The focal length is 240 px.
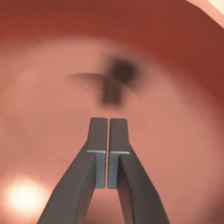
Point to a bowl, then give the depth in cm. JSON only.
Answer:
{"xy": [109, 72], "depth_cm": 14.1}

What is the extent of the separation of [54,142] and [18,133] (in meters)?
0.026

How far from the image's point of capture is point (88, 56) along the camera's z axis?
13.5 cm

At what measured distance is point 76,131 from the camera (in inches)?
6.40

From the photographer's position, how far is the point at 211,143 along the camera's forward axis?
0.140 meters

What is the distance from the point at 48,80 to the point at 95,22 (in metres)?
0.050

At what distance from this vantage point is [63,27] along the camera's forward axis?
0.382ft

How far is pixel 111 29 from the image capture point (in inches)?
4.57

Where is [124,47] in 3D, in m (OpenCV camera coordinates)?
(0.007, -0.034, 0.126)

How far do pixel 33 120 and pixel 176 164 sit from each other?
10.2 cm

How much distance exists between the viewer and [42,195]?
178 millimetres

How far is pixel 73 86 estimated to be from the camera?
0.146 meters

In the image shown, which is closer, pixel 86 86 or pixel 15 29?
pixel 15 29

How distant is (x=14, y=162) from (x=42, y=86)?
62 millimetres

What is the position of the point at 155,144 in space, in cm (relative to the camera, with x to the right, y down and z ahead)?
(3.0, 2.3, 16.4)

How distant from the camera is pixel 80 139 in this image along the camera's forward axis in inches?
6.53
